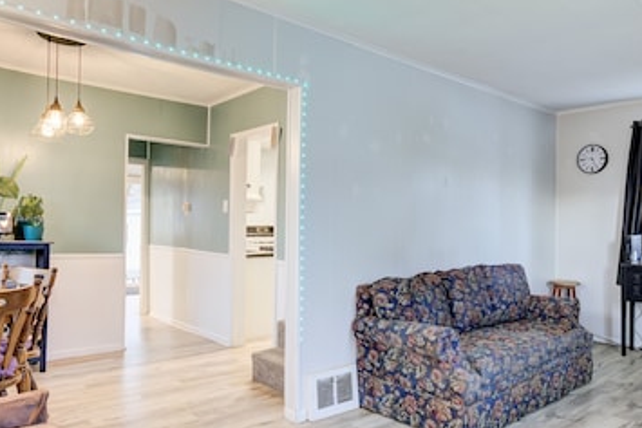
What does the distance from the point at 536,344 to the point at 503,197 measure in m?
1.86

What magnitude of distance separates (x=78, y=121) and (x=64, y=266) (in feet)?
5.03

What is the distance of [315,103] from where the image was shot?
3395 millimetres

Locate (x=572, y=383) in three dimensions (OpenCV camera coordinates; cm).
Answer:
(189, 127, 366)

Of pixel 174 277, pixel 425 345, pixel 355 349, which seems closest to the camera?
pixel 425 345

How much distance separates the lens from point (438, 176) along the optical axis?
420cm

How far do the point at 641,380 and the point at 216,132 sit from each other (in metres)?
4.68

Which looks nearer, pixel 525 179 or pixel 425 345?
pixel 425 345

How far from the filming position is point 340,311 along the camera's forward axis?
353 centimetres

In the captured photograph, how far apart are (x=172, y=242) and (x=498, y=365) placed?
4.49m

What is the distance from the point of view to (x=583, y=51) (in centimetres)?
358

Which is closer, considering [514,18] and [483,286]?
[514,18]

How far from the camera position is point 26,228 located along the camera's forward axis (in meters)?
4.57

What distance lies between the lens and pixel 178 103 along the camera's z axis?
5.62 meters

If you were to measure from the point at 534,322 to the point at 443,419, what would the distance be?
1507 mm

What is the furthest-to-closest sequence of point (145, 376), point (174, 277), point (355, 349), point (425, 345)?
point (174, 277) > point (145, 376) > point (355, 349) > point (425, 345)

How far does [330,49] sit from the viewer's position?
11.4 feet

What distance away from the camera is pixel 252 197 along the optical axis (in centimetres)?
617

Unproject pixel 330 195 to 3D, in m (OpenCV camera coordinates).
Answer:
(0.08, -0.12, 3.46)

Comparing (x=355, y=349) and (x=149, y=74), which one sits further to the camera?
(x=149, y=74)

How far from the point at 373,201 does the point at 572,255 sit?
3.03 m

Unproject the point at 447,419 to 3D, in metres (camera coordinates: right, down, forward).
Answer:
(0.75, 1.20, 2.94)

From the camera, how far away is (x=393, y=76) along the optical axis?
386 centimetres
